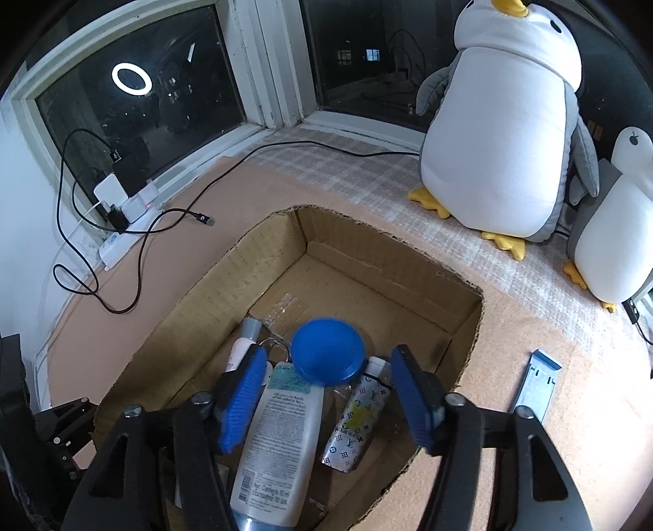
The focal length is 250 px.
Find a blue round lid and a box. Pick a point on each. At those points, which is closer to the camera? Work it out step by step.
Blue round lid: at (327, 351), depth ≈ 16.2 cm
Box: at (367, 253), depth ≈ 18.7 cm
Compare the depths: 16.2 < 18.7
Answer: blue round lid
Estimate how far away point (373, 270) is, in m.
0.20
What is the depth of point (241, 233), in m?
0.28
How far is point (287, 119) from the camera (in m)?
0.43
